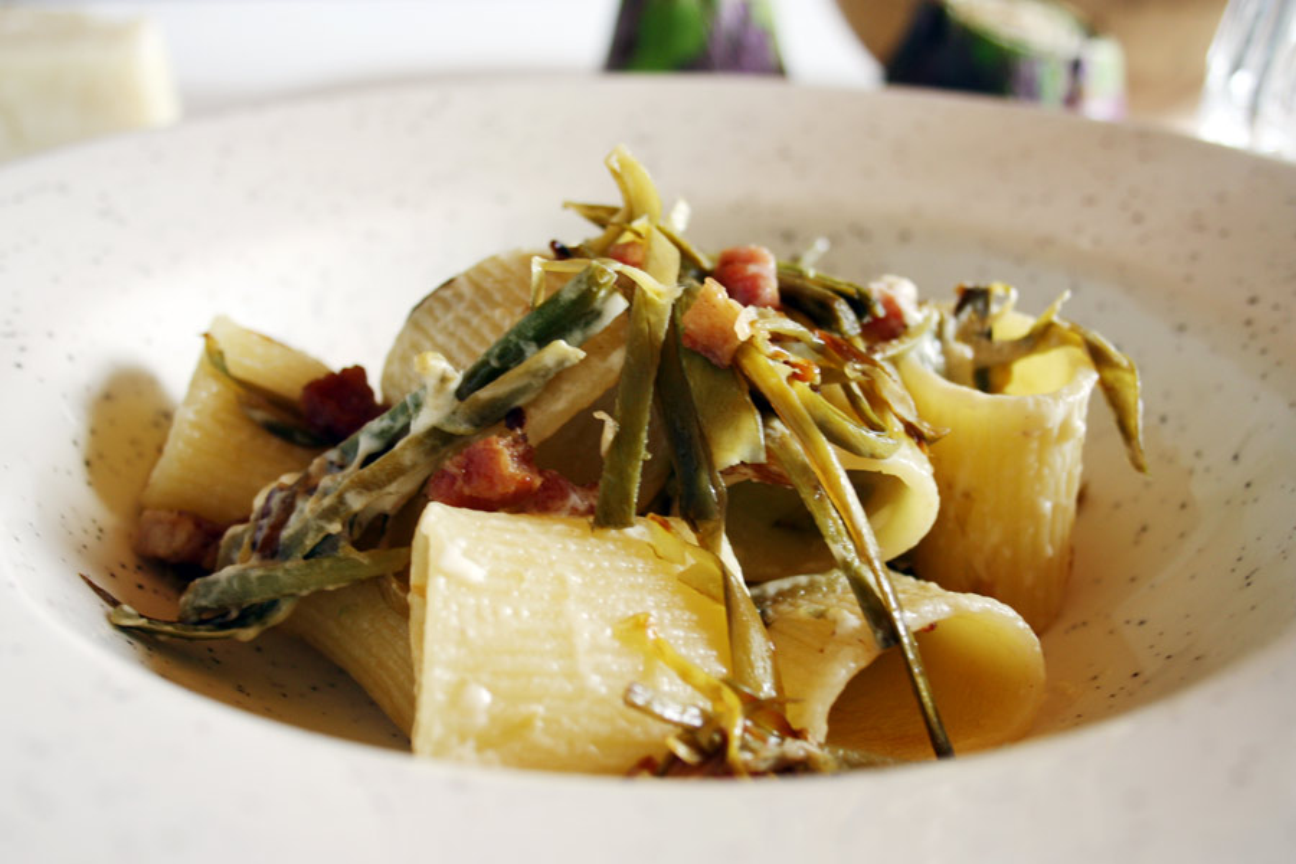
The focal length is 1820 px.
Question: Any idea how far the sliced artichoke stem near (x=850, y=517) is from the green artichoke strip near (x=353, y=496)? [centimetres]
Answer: 6.4

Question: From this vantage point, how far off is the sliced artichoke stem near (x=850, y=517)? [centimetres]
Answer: 22.5

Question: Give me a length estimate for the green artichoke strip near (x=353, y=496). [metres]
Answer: 0.064

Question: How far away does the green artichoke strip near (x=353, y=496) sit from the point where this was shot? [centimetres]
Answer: 23.7

